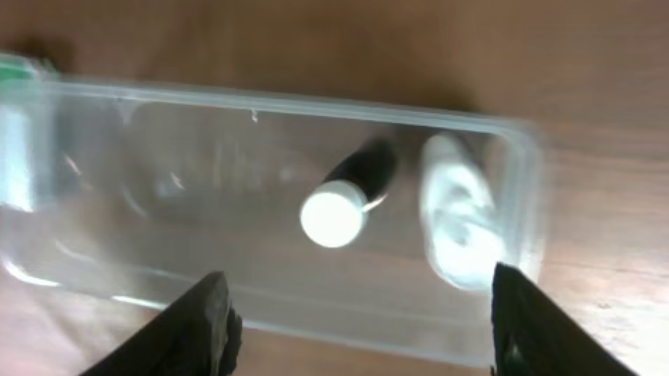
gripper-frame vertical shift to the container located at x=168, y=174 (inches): 5 down
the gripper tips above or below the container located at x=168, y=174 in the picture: below
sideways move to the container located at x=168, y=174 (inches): 6 to the left
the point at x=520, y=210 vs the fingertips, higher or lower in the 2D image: higher
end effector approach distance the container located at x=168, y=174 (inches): 10
